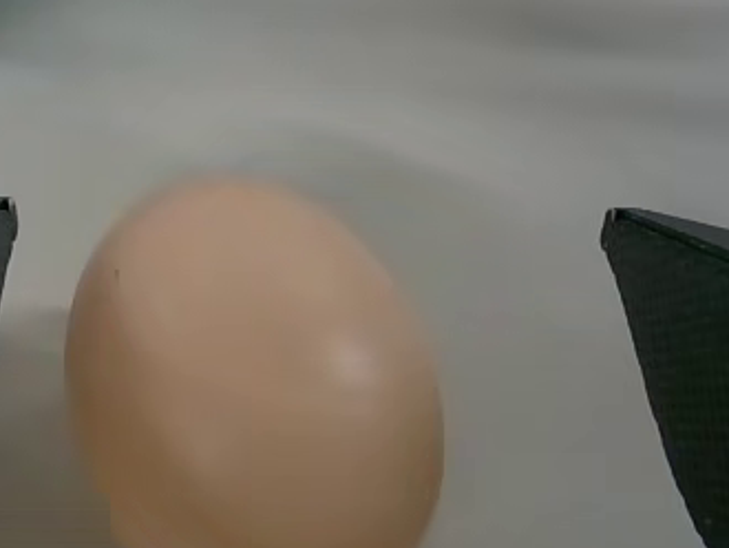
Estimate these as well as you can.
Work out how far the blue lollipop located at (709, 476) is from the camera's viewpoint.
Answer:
Not in frame.
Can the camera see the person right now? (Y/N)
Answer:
N.
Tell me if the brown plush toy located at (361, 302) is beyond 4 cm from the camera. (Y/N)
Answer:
No brown plush toy visible.
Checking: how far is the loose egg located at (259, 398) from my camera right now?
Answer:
8.5 cm.
